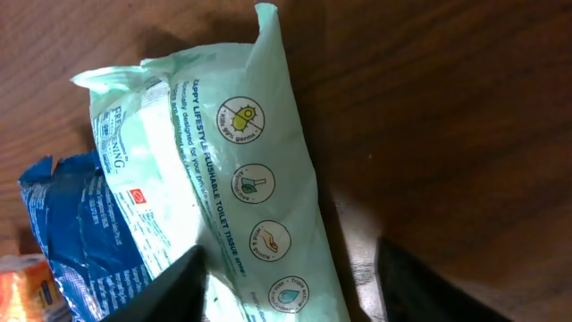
What lateral and vertical jog brings the TCP onto the line toward the green wipes pack at (214, 161)? A rough figure will do. Answer: 0.02 m left / 0.04 m up
How far away from the viewer does the green wipes pack at (214, 161) sit? A rough figure will do. Answer: around 0.08 m
